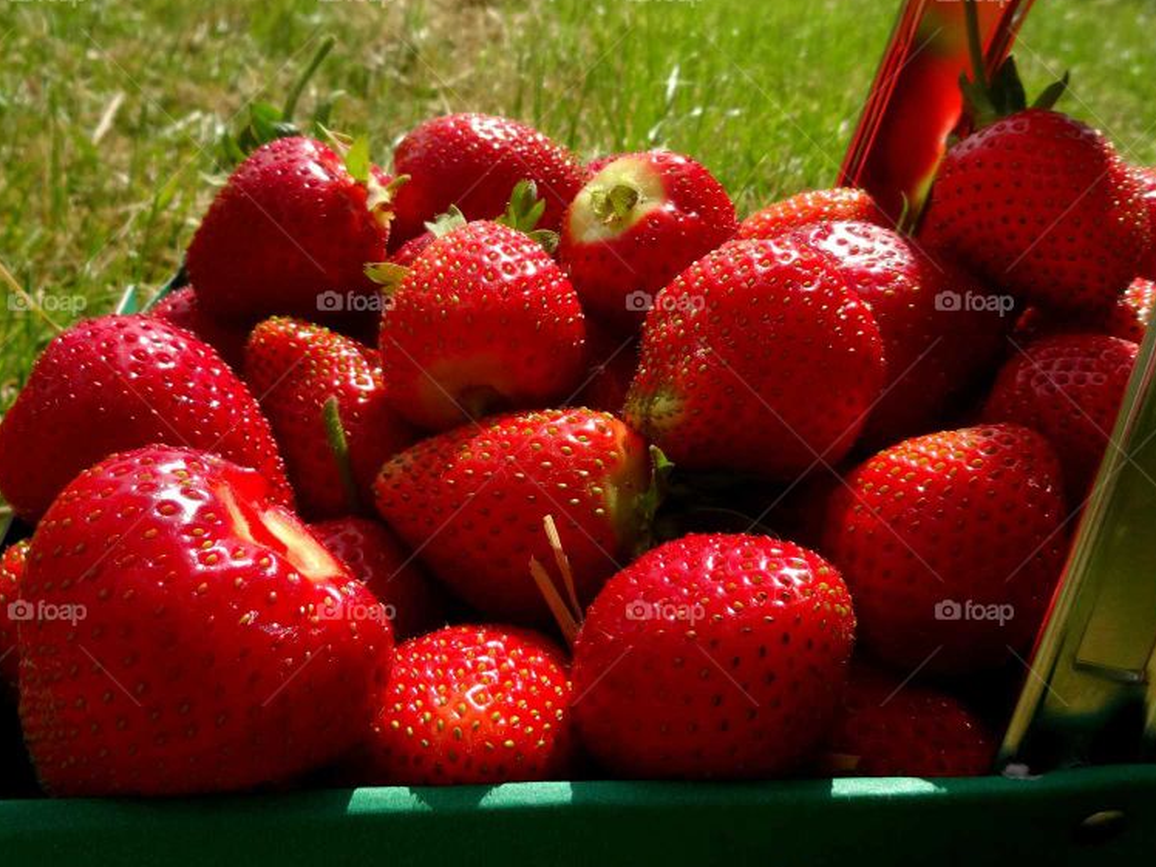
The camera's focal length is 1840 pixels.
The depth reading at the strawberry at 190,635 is 21.3 centimeters.
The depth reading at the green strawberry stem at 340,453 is 26.7 centimeters.
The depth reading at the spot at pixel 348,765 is 23.0 centimeters.
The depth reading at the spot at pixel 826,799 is 21.7 centimeters.
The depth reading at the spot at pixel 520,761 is 22.9 centimeters.
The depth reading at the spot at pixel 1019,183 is 28.2 centimeters.
